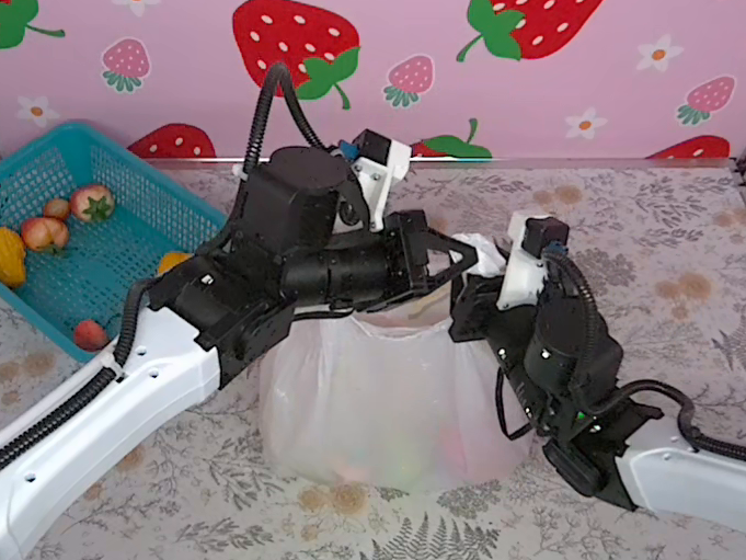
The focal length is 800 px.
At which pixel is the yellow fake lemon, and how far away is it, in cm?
(2, 250), 106.8 cm
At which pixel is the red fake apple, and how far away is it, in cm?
(43, 233), 108.9 cm
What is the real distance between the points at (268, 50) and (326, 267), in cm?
59.0
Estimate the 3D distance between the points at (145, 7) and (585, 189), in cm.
69.3
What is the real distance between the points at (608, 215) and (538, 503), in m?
0.474
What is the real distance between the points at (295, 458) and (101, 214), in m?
0.494
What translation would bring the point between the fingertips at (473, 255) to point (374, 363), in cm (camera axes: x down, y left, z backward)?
10.3, 8.5, -5.9
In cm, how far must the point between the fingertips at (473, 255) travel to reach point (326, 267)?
15.8
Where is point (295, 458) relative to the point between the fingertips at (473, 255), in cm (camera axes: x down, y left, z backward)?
21.7, 16.4, -14.2
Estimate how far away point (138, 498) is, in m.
0.907
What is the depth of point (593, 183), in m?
1.216
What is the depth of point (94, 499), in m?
0.905
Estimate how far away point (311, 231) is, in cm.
57.6
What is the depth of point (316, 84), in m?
1.172
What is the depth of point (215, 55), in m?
1.135
